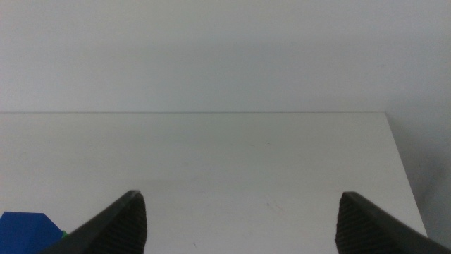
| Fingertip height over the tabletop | 36.1 centimetres |
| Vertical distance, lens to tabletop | 46.8 centimetres |
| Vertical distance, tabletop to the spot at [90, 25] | 19.9 centimetres |
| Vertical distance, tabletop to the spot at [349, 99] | 3.6 centimetres |
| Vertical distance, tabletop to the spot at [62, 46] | 15.8 centimetres |
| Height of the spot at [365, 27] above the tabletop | 18.6 centimetres |
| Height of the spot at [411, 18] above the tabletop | 20.0 centimetres |
